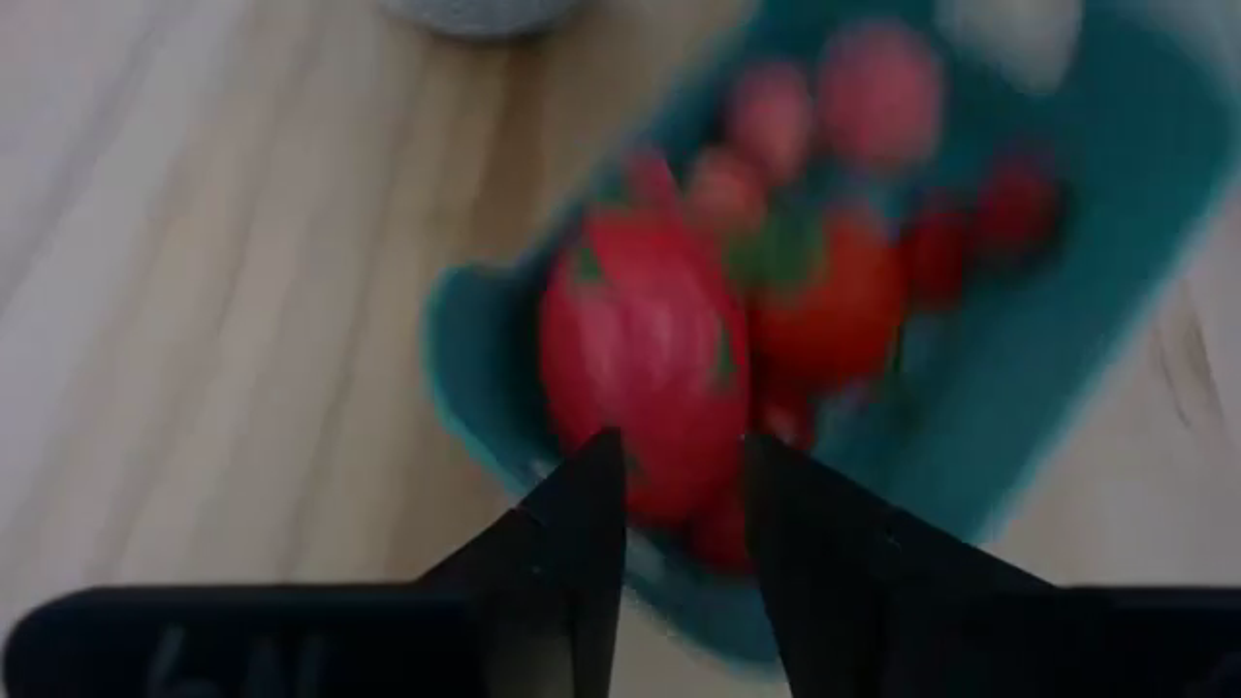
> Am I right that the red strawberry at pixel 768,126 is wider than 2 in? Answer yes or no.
No.
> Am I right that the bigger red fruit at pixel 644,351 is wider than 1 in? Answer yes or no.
Yes.
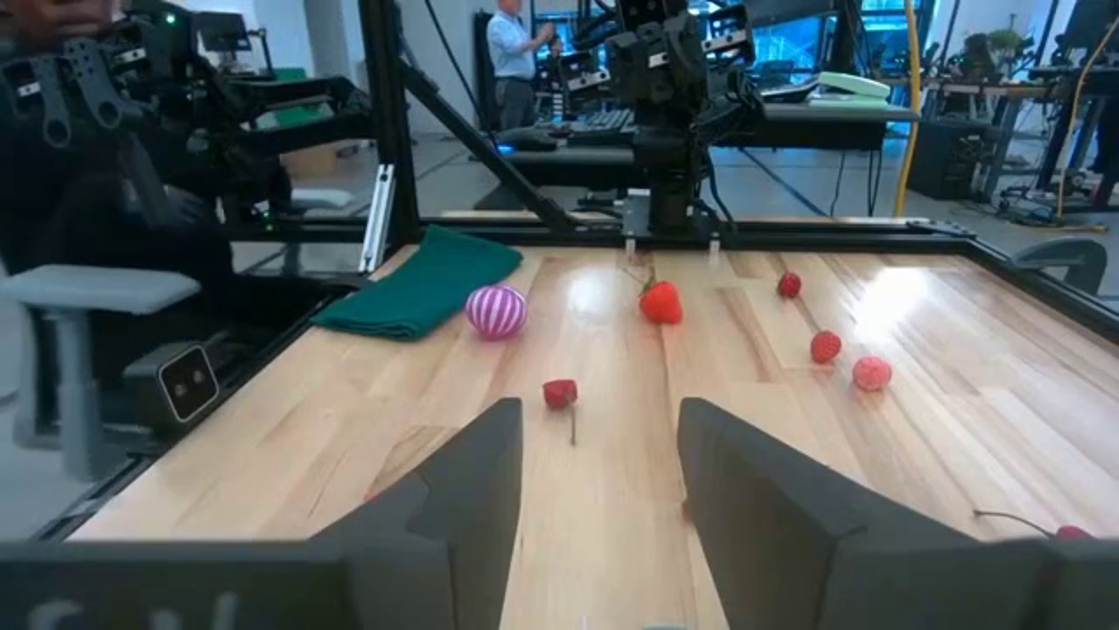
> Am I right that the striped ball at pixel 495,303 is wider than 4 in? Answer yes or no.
No.
